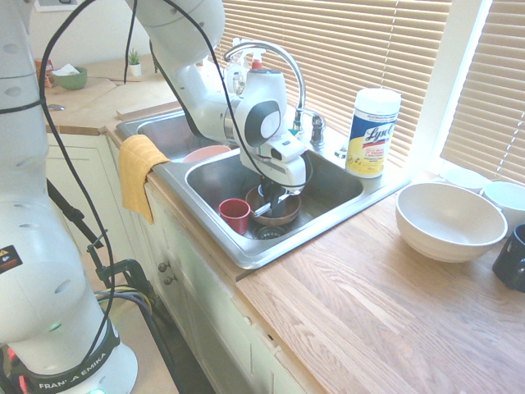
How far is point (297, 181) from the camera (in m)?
0.71
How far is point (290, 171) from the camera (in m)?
0.69
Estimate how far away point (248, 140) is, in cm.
59.9
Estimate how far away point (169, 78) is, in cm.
54.5
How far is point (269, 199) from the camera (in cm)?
82.7
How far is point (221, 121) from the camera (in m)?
0.60
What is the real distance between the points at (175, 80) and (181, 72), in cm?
1.7
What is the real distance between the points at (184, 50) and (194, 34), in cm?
2.9
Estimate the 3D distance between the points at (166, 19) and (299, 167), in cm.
39.7
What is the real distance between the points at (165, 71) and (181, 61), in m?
0.09
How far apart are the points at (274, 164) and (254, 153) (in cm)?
6.9
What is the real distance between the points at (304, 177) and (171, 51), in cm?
39.2
